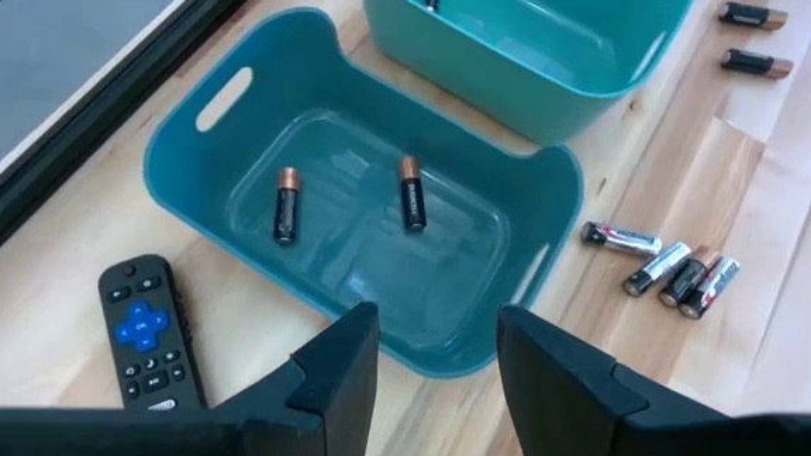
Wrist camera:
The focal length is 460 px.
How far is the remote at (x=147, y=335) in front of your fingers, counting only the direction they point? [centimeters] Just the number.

12

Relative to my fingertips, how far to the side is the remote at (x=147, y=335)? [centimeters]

left: 15

